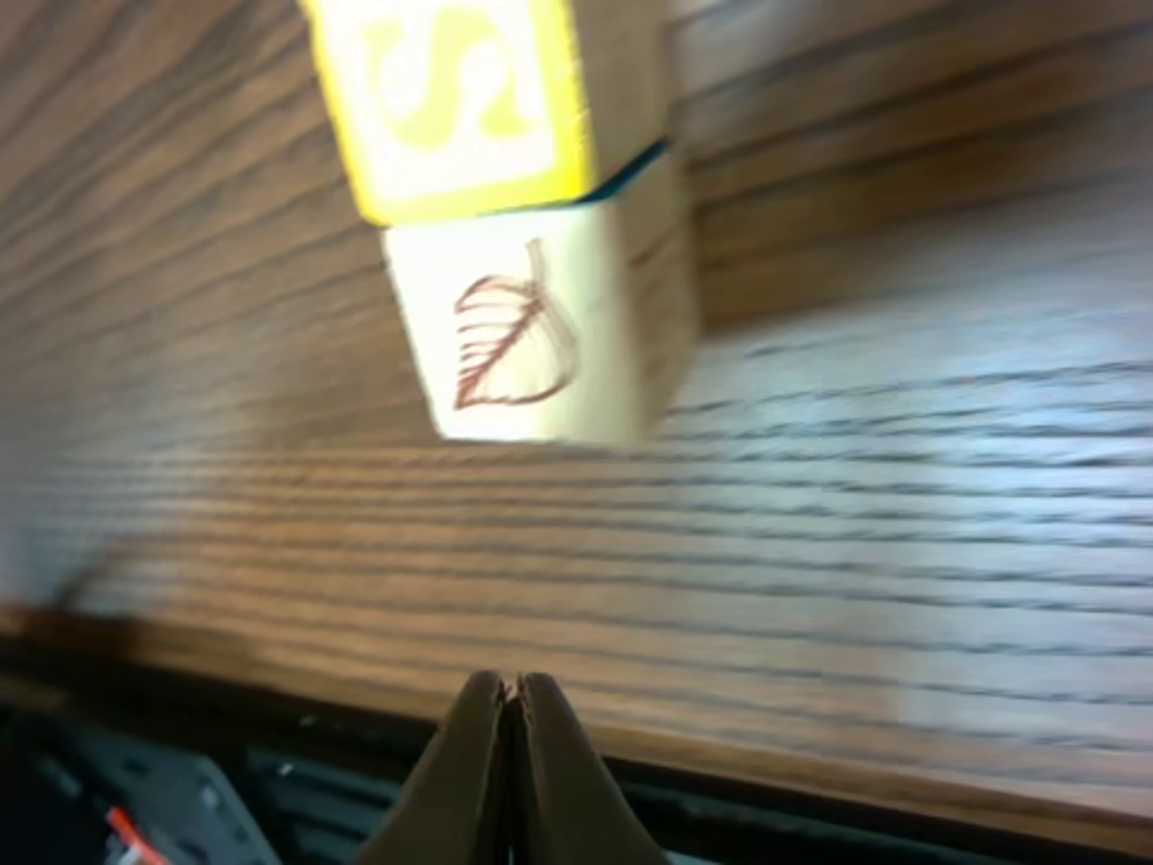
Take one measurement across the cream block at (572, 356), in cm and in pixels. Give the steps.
Real size ≈ 3.0 cm
Edges: (529, 209), (599, 444)
Size in pixels = √((599 − 529)² + (444 − 209)²) = 245 px
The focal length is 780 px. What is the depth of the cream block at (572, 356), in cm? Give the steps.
Distance = focal length × real size ÷ size in pixels = 780 × 3.0 ÷ 245 = 9.6 cm
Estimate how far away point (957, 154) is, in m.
0.09
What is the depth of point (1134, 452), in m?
0.10
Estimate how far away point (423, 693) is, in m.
0.20
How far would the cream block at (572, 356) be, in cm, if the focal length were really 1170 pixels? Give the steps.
Distance = focal length × real size ÷ size in pixels = 1170 × 3.0 ÷ 245 = 14.3 cm
